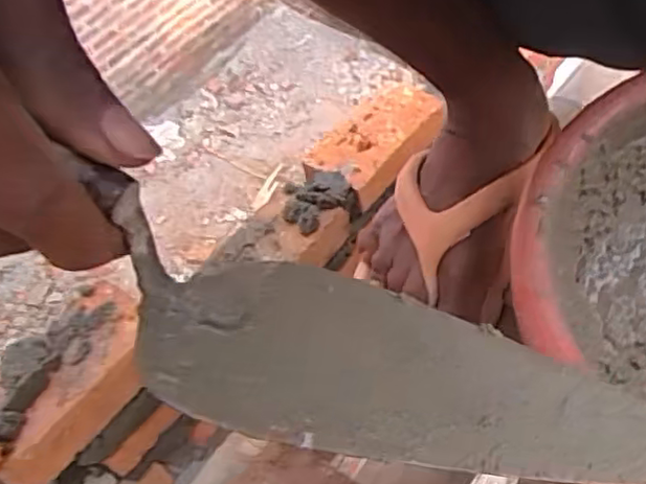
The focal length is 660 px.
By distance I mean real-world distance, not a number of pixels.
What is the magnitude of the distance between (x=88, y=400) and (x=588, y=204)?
0.376 metres

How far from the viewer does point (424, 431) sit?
180 mm

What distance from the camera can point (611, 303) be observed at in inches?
12.53

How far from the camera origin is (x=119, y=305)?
539 mm

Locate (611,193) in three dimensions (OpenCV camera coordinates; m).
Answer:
(0.153, -0.025, 0.336)

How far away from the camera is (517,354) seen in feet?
0.700

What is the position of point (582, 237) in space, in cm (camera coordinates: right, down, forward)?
(13.5, -0.2, 32.9)

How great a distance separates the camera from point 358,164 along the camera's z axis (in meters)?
0.683

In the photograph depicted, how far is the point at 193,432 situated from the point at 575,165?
438 millimetres

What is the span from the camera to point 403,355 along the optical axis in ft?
0.679

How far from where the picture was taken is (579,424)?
0.613 ft

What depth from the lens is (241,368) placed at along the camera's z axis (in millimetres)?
200

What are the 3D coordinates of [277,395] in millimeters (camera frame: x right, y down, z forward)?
(-12, 45, 191)

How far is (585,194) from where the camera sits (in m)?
0.324
